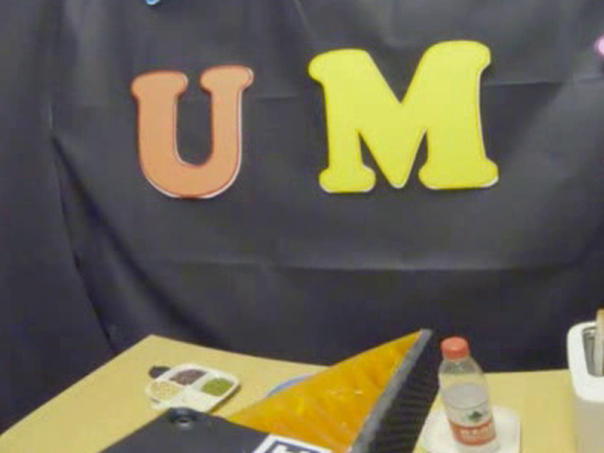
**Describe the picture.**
A gripper with an orange finger reaches over a pale table holding a bottle and a sectioned dish, with a large orange U and yellow M on a dark backdrop behind.

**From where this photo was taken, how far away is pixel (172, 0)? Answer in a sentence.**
Pixel (172, 0) has a depth from the camera of 105.4 cm.

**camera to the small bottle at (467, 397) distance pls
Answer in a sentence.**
Seen from the camera, the small bottle at (467, 397) lies at a depth of 54.3 cm.

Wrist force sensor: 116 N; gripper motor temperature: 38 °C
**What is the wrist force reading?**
116 N

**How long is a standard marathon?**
About 42.2 km

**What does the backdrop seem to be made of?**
Dark fabric

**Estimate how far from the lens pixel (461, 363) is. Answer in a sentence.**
Looking through the camera, pixel (461, 363) is about 54.2 cm away.

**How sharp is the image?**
It is a little soft and grainy, but the main objects are still easy to make out.

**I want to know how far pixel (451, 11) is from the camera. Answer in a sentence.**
The camera sees pixel (451, 11) at a depth of 77.8 cm.

